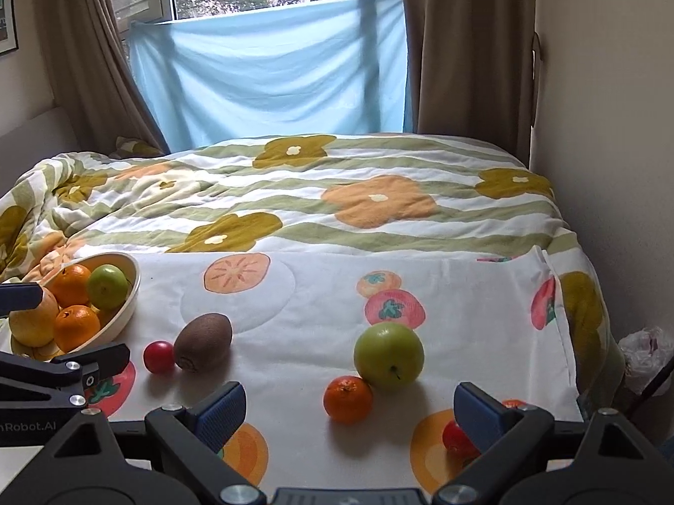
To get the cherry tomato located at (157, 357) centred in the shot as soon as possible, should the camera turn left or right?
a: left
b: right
a
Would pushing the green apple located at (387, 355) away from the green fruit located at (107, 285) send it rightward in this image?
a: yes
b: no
a
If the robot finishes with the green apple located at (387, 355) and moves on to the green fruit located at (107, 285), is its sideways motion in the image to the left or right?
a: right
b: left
b
